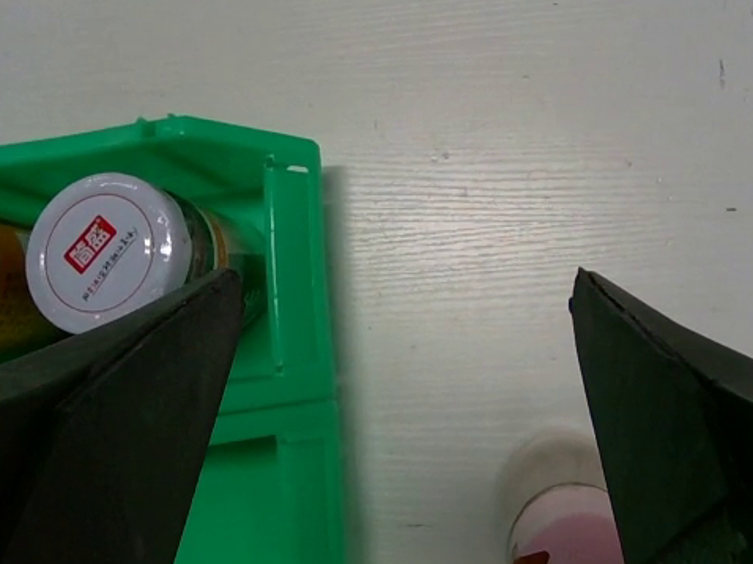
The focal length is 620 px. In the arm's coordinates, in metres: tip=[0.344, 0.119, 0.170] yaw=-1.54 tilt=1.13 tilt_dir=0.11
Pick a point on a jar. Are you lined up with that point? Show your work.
Jar: pixel (114, 243)
Spot straight below the gripper: (468, 326)
Offset right in the picture ≈ -0.120 m
Offset up in the picture ≈ 0.023 m
Picture right, in the arm's axes = (cos(yaw), sin(yaw)) = (cos(-1.54), sin(-1.54)) = (0.031, -1.000)
Picture up, in the arm's axes = (-sin(yaw), cos(yaw)) = (1.000, 0.031)
Move = offset right * picture right + offset up * picture up = -0.120 * (0.031, -1.000) + 0.023 * (1.000, 0.031) = (0.019, 0.121) m
Goal = tip + move = (0.344, 0.119) + (0.019, 0.121) = (0.363, 0.240) m
Length of the move = sqrt(0.019^2 + 0.121^2) = 0.122 m
Lined up (within 0.02 m)? 0.122 >= 0.02, so no
